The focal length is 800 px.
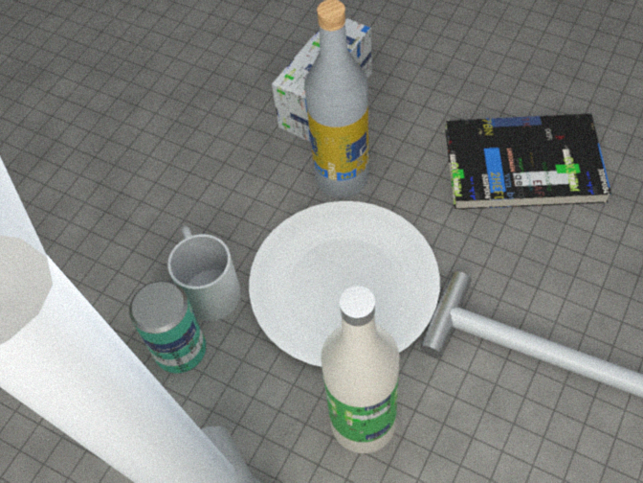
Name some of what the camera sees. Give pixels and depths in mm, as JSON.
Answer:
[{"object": "can", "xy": [168, 326], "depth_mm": 882}, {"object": "mug", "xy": [203, 269], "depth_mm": 1048}, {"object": "plate", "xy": [337, 262], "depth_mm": 1047}, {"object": "hammer", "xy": [531, 345], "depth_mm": 948}]

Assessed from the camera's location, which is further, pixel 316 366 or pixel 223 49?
pixel 223 49

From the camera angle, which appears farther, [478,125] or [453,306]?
[478,125]

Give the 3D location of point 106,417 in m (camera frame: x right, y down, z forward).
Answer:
(-0.124, 0.101, 0.464)

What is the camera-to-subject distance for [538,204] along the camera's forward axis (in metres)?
1.078

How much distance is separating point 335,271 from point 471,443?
0.273 meters

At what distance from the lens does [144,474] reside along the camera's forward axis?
562mm

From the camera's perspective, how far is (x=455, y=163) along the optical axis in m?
1.099

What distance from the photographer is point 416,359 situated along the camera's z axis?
0.973 m

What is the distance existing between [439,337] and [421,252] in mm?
126

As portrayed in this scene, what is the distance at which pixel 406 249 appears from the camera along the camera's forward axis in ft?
3.418

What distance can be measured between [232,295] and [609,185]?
1.729 ft

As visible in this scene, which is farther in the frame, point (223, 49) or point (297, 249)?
point (223, 49)

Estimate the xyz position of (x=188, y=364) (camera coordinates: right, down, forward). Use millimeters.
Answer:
(-160, 148, 966)

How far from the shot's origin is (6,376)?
389 mm

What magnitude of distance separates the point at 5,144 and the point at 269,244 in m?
0.449

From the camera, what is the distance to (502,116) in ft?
3.813

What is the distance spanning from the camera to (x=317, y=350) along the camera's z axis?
0.974 m
